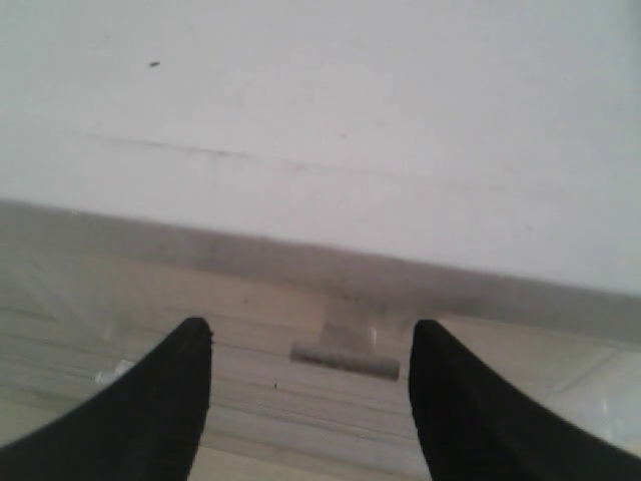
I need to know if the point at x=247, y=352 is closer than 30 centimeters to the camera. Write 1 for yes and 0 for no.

1

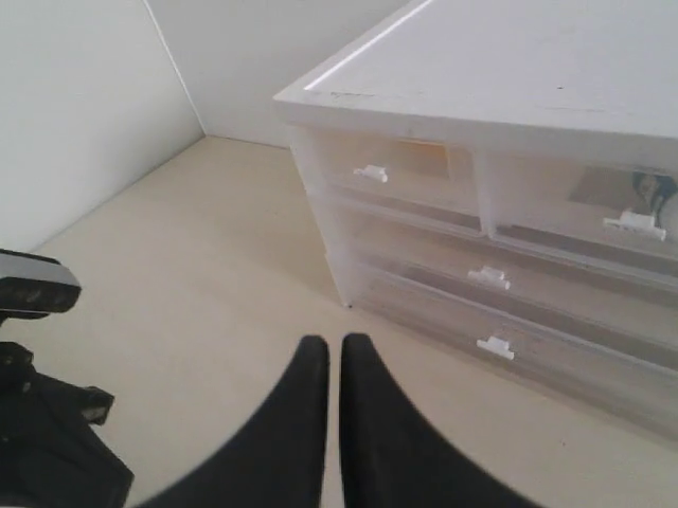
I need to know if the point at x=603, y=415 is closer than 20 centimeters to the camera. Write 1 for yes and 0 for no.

0

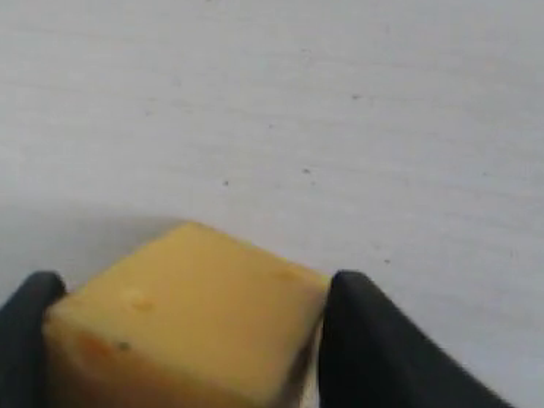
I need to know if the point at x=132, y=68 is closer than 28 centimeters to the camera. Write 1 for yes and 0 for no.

1

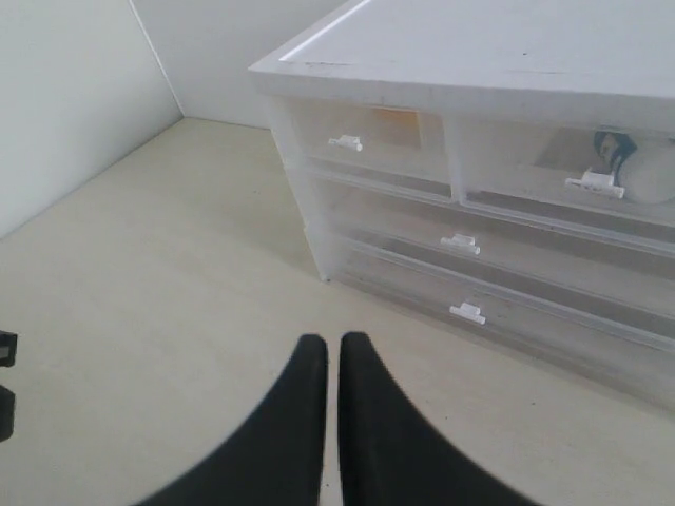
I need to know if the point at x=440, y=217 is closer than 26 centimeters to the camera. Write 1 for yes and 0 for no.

0

